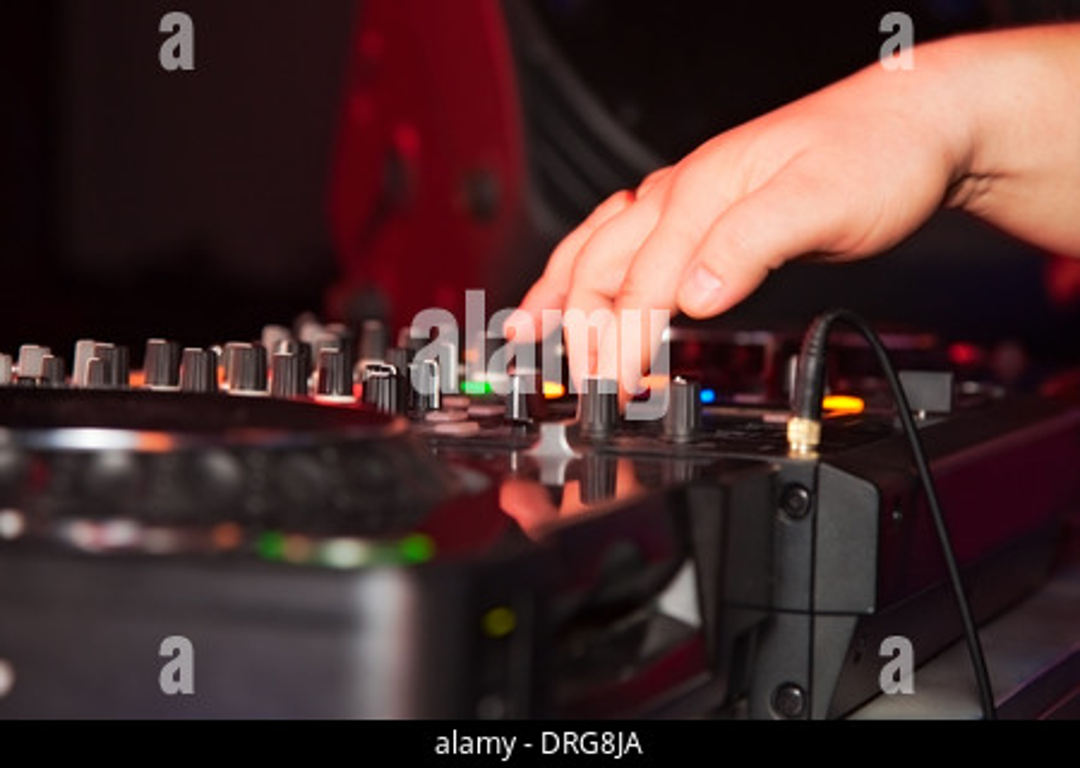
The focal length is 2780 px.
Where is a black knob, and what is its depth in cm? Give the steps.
Position in the image: (682, 411)
Edges: (680, 440), (685, 380)
Size in the image = √((685 − 680)² + (440 − 380)²) = 60 px
Physical size ≈ 1.8 cm
Depth = focal length × physical size ÷ size in the image = 2780 × 1.8 ÷ 60 = 83.4 cm
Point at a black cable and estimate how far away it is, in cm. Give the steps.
Position in the image: (812, 411)
Edges: (817, 320), (994, 718)
Size in the image = √((994 − 817)² + (718 − 320)²) = 436 px
Physical size ≈ 13.5 cm
Depth = focal length × physical size ÷ size in the image = 2780 × 13.5 ÷ 436 = 86.1 cm
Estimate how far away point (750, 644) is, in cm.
80.0
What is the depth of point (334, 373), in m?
0.91
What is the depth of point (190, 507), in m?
0.65
